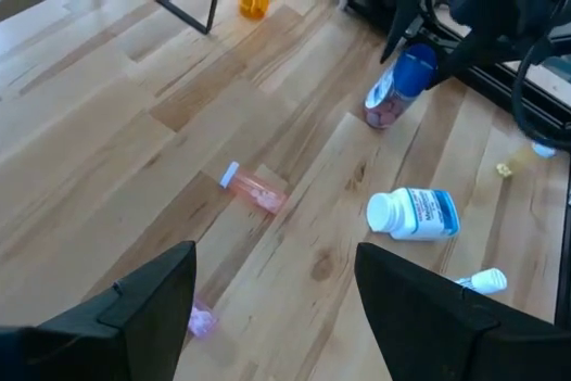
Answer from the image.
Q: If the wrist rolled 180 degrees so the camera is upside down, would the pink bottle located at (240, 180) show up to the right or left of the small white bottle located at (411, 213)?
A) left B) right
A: B
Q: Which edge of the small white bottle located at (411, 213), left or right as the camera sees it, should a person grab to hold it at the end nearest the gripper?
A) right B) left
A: B
